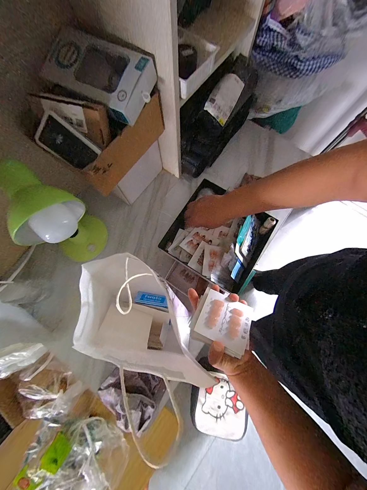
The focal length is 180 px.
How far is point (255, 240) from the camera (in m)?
0.44
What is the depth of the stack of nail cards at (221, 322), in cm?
30.2
